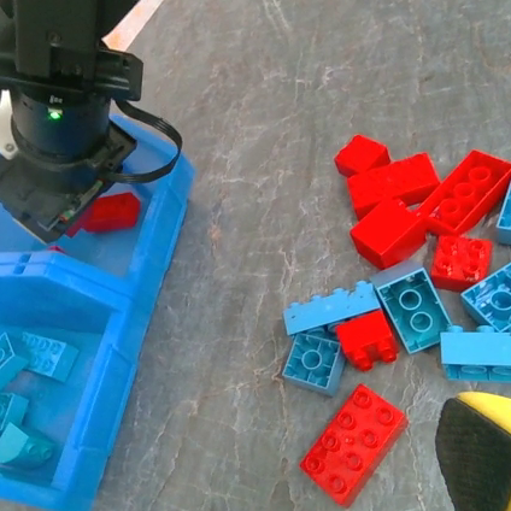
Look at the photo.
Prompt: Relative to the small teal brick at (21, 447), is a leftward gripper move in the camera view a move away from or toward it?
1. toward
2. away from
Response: 1. toward

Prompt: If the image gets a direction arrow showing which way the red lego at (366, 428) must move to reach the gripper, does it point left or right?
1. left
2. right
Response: 1. left

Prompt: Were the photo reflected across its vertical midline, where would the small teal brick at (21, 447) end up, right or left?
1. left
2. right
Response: 2. right

